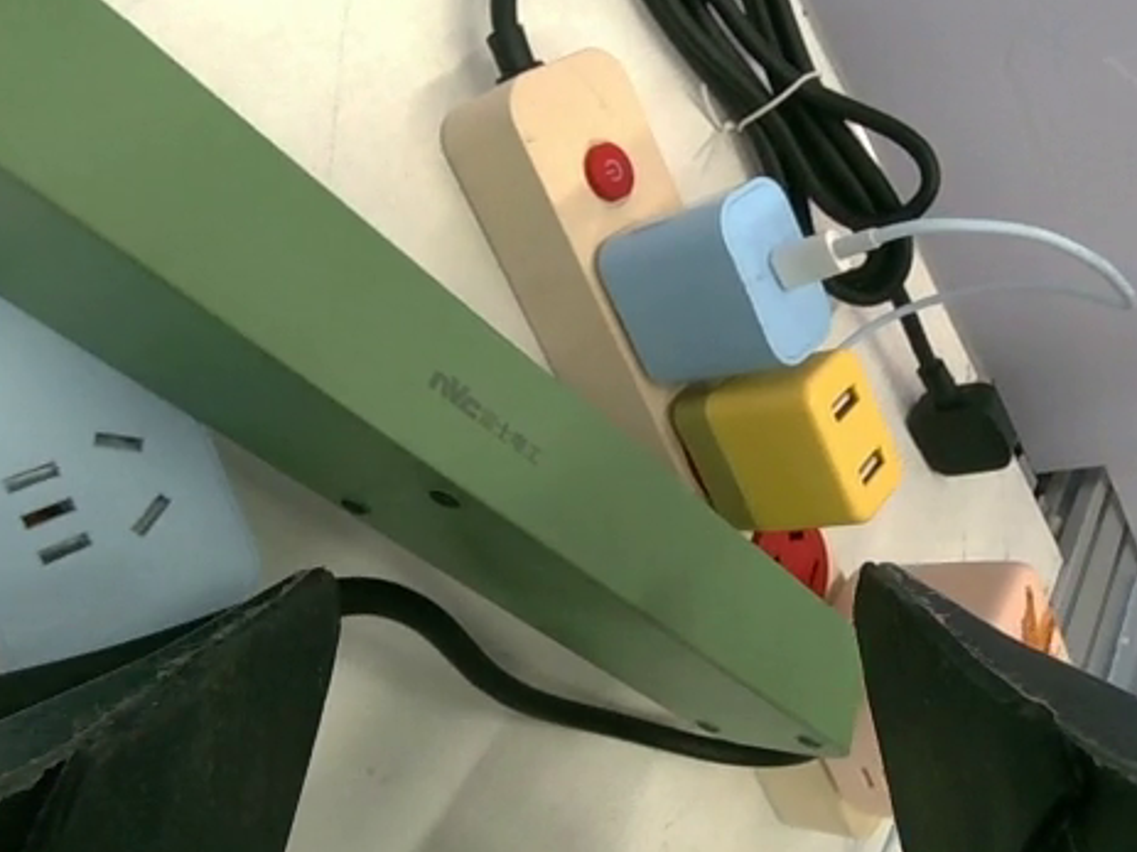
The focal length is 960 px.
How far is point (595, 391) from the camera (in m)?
0.260
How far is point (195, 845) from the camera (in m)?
0.098
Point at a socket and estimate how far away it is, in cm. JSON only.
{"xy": [77, 509], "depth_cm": 15.5}
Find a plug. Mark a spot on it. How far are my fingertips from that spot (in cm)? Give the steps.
Where the fingertips would meet: at (598, 579), depth ≈ 14.8 cm
Plug: at (791, 448), depth ≈ 23.0 cm
Ahead = object depth − fingertip depth = 23.0 − 14.8 = 8.2 cm
Right of the fingertips ≈ 4.2 cm
Down from the fingertips ≈ -1.8 cm
Total distance = √(ahead² + right² + down²) = √(8.2² + 4.2² + (-1.8)²) = 9.4 cm
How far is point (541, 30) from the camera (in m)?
0.276
